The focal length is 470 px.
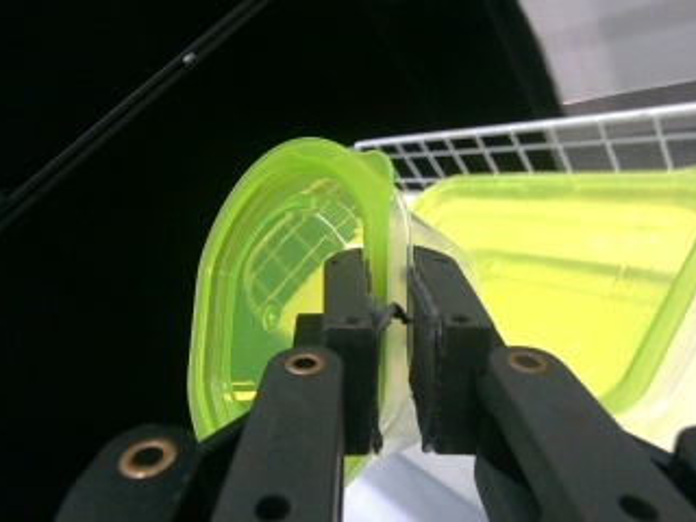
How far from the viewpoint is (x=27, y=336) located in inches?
39.76

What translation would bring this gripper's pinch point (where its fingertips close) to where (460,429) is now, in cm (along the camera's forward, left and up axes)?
(-3.2, -1.1, -2.2)

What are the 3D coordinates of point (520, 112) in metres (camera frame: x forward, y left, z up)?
(1.328, -0.486, 0.419)

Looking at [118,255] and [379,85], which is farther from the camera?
[379,85]

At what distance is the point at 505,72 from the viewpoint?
4.176 ft

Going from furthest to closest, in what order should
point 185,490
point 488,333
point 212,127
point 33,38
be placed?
point 212,127 > point 33,38 > point 488,333 > point 185,490

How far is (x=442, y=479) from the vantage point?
40.2cm

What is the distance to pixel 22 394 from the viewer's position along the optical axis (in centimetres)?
102.0

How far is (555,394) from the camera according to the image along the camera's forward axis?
0.06m

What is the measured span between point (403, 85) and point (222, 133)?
537mm

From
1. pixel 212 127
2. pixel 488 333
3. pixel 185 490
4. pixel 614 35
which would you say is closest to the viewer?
pixel 185 490

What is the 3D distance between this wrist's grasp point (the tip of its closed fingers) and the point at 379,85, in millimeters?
1353

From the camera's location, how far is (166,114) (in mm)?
1094

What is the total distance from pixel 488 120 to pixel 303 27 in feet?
1.95

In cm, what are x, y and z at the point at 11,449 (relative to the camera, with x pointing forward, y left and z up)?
(102.2, 73.5, -41.2)

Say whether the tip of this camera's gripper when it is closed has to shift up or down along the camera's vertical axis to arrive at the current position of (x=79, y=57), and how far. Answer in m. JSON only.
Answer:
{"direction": "up", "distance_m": 0.438}

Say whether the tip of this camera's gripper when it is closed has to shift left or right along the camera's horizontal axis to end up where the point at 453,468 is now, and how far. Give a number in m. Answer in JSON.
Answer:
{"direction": "right", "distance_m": 0.082}

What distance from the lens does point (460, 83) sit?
137.9 centimetres

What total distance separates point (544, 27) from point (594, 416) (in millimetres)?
1904

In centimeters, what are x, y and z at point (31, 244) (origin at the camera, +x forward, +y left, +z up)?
(98.6, 66.7, 3.4)

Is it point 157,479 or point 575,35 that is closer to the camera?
point 157,479

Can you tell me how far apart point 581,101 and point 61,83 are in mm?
1681

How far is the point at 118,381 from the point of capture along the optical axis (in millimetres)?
1127

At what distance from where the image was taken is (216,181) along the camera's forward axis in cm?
119.3

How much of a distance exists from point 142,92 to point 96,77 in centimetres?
9.4

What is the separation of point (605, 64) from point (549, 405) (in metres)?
1.90
